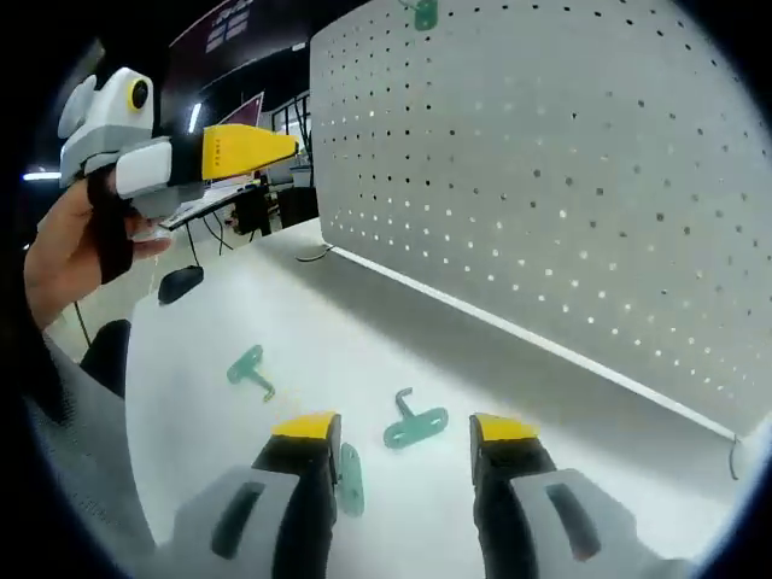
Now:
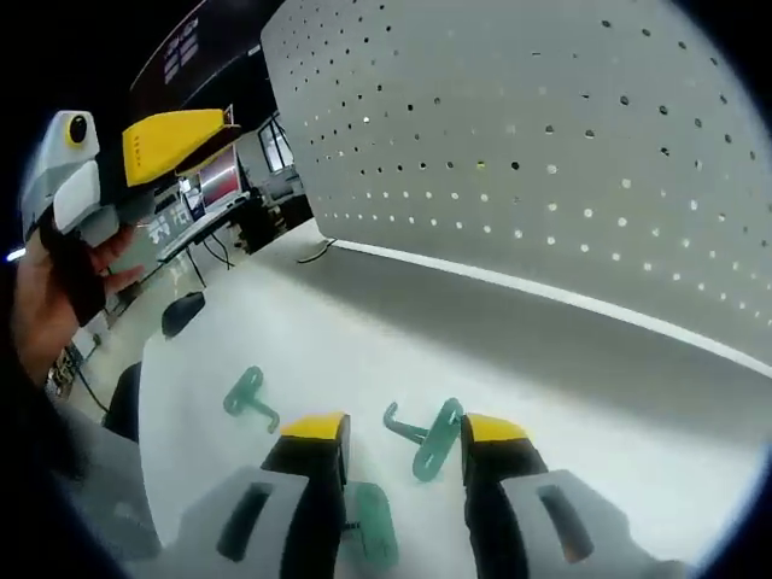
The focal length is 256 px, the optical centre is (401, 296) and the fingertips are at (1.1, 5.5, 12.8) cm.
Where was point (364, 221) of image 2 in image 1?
[368, 239]
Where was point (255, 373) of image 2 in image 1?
[256, 350]
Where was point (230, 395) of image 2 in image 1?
[233, 366]
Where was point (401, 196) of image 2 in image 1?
[407, 227]
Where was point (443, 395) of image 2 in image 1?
[431, 403]
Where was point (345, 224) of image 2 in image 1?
[351, 238]
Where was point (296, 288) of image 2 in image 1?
[295, 284]
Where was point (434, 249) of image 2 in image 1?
[428, 277]
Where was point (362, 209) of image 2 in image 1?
[368, 228]
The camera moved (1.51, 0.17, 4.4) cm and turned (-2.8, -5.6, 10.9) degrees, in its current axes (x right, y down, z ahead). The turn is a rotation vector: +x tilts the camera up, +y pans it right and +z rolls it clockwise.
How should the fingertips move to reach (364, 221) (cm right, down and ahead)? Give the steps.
Same point in image 1: (368, 239)
Lens distortion: small
Corrected for the turn = (368, 239) rotated by (2.8, 5.6, -10.9) degrees = (381, 231)
Shift in x = 381 - 364 = 17 px
Pixels from centre = 381 - 401 = -20 px
Depth = (focal length · move right - pixels from centre · move ahead) / shift = (256 · 1.51 - (-20) · 4.4) / 17 = (386.56 - (-88)) / 17 = 474.56 / 17 = 27.9 cm
Right of the camera ≈ -4.1 cm
Down from the camera ≈ -8.5 cm
Offset = (right, down, depth) - fingertips = (-4.1, -8.5, 27.9) - (1.1, 5.5, 12.8) = (-5.2, -14.0, 15.1) cm
Would the fingertips close on that exact spot? no
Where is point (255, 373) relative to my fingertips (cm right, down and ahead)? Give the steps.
Same point in image 1: (256, 350)
Lens distortion: too large to triangulate
Depth ≈ 17.1 cm
Right of the camera ≈ -11.5 cm
Down from the camera ≈ 6.1 cm
Offset = (right, down, depth) - fingertips = (-11.5, 6.1, 17.1) - (1.1, 5.5, 12.8) = (-12.6, 0.6, 4.3) cm
Would the fingertips close on that exact spot? no
